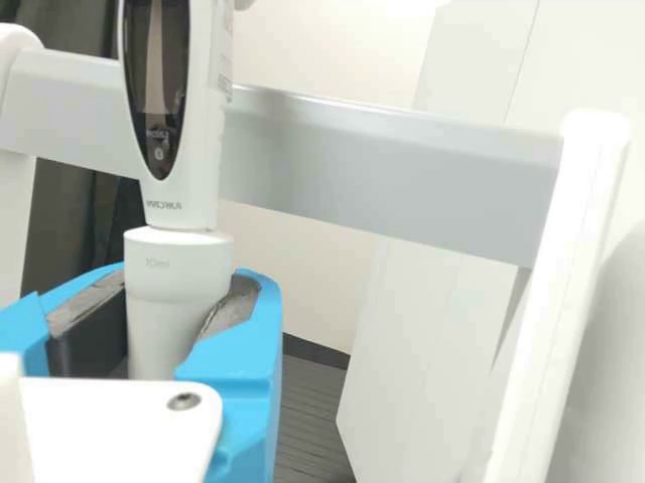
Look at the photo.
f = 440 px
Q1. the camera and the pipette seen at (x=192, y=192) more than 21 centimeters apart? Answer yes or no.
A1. No.

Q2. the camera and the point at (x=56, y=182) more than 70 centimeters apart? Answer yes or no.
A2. Yes.

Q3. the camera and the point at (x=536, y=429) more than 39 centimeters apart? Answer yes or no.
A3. No.

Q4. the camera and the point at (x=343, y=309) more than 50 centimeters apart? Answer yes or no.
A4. Yes.

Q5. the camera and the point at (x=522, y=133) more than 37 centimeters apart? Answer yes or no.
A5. No.

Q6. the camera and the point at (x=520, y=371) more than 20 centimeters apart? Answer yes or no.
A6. No.

